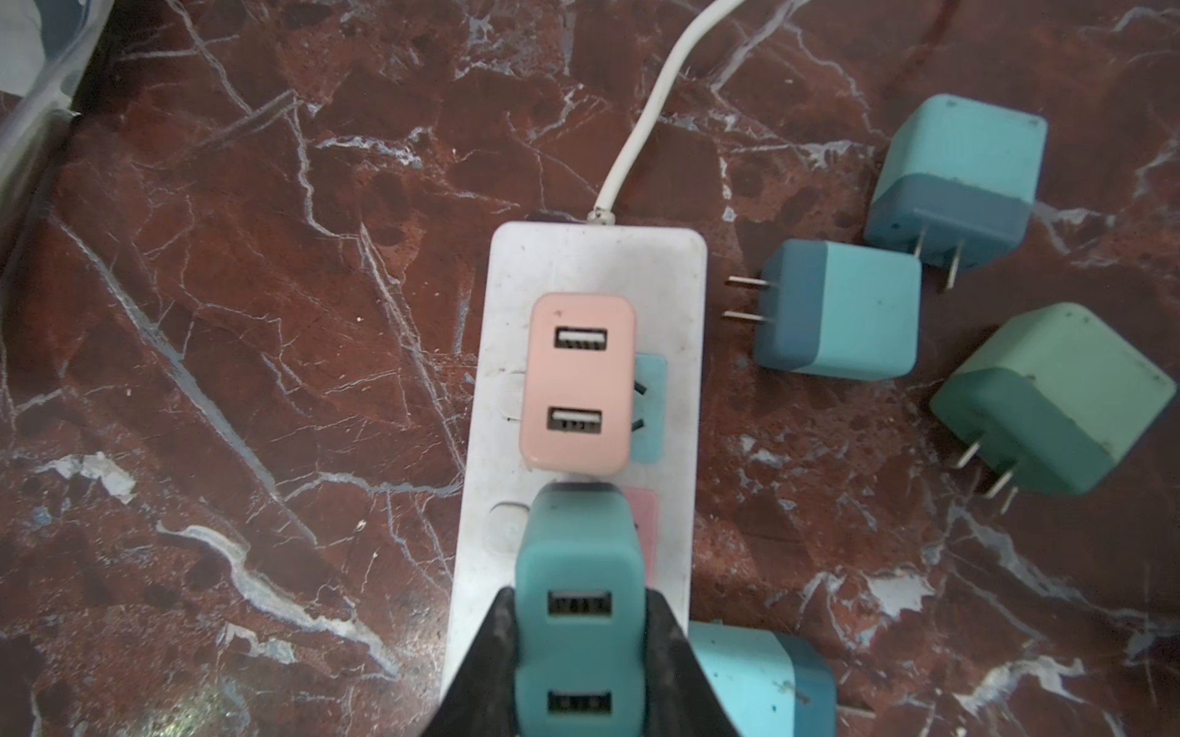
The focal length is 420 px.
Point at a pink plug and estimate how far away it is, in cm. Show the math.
Location: (578, 382)
Edges: (525, 379), (633, 387)
Size in pixels = √((633 - 525)² + (387 - 379)²) = 108 px
Actual size ≈ 2.5 cm
Distance from the camera = focal length × actual size / size in pixels = 420 × 2.5 / 108 = 9.7 cm
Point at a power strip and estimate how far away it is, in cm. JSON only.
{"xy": [574, 268], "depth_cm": 14.5}
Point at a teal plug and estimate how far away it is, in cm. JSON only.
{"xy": [578, 561], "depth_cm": 8.2}
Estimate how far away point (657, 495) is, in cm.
13.0
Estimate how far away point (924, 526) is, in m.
0.153
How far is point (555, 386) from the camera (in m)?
0.097
